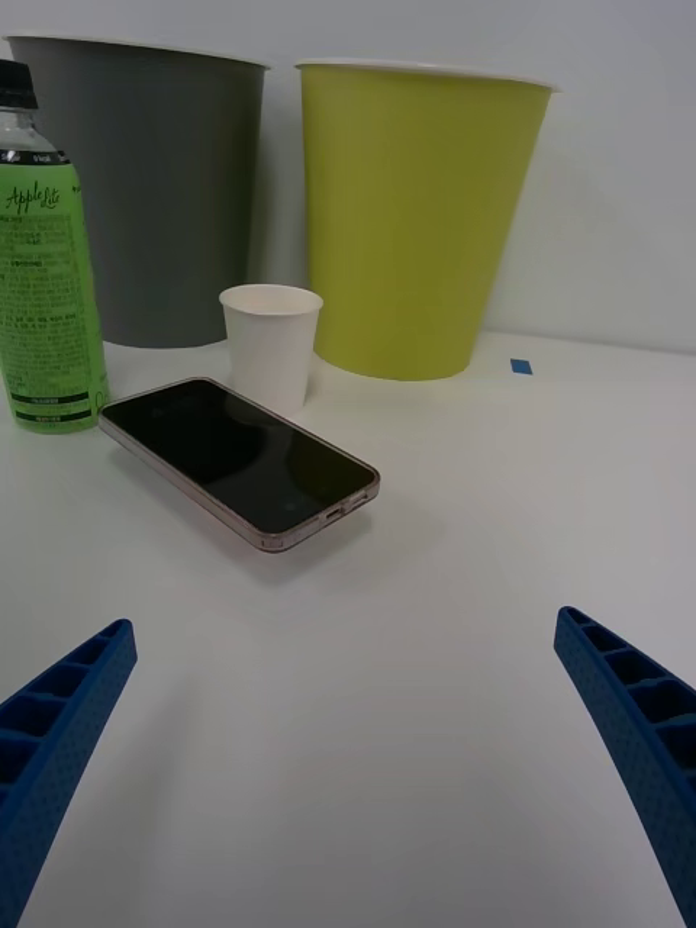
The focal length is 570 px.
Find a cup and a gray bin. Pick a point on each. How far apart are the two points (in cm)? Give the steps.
Cup: at (270, 341), depth: about 38.3 cm
Gray bin: at (160, 189), depth: about 44.6 cm
Gap across the image: about 16.5 cm
Depth gap = 44.6 - 38.3 = 6.3 cm
Straight-line distance = sqrt(gap across the image^2 + depth gap^2) = sqrt(16.5^2 + 6.3^2) = 17.7 cm
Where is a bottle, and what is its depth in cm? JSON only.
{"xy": [45, 277], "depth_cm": 32.5}
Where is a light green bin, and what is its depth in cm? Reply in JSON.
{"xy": [415, 218], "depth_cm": 42.6}
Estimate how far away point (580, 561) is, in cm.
31.1
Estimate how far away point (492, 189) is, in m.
0.425
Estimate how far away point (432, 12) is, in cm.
50.0
